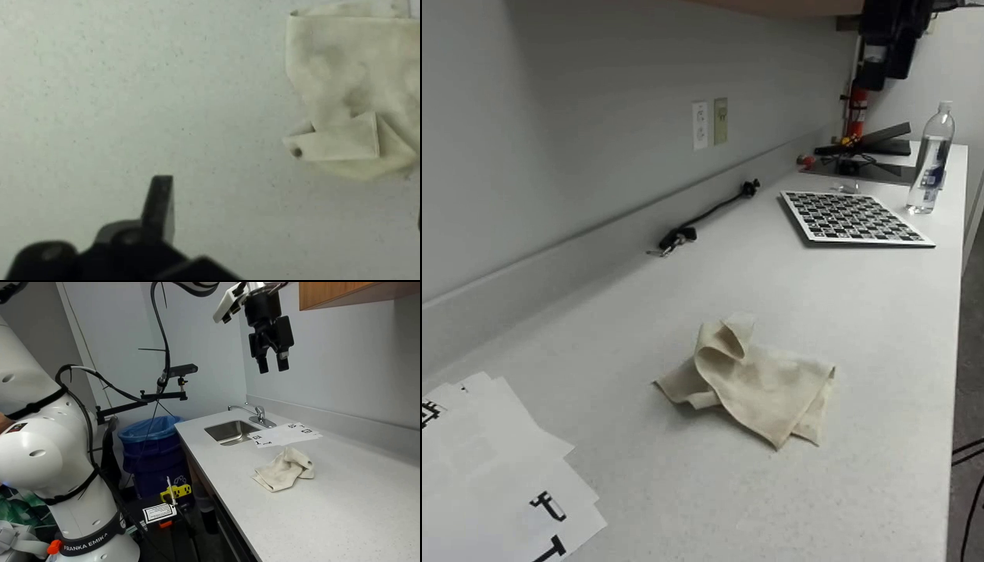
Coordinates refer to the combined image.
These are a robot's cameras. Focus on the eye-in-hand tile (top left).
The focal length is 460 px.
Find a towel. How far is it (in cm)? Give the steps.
Location: (357, 67)
Endpoints: (350, 0), (371, 178)
Apparent size = √((371 − 350)² + (178 − 0)²) = 179 px
Physical size ≈ 18.7 cm
Depth = focal length × physical size ÷ apparent size = 460 × 18.7 ÷ 179 = 48.1 cm
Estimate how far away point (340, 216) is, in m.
0.586
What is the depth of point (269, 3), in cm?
48.8
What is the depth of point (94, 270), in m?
0.112
